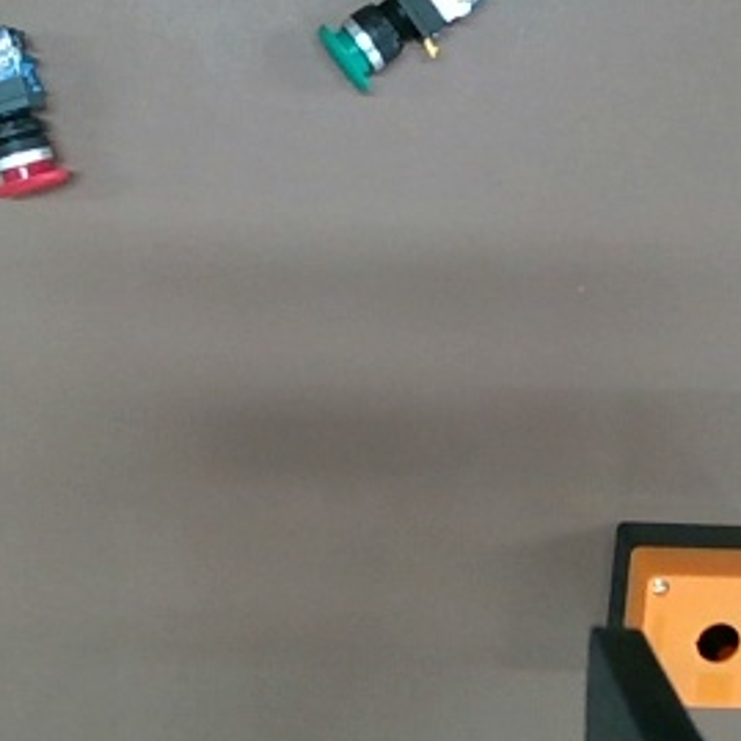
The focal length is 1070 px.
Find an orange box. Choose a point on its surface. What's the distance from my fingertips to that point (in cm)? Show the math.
Where the fingertips would meet: pixel (283, 648), depth ≈ 16.4 cm
Orange box: pixel (712, 593), depth ≈ 52.7 cm
Forward = object depth - fingertip depth = 52.7 - 16.4 = 36.3 cm
Right of the fingertips ≈ 18.8 cm
Down from the fingertips ≈ 10.6 cm
Distance = √(forward² + right² + down²) = √(36.3² + 18.8² + 10.6²) = 42.2 cm
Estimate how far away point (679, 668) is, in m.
0.536
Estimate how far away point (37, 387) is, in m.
0.565
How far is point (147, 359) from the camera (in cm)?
56.2
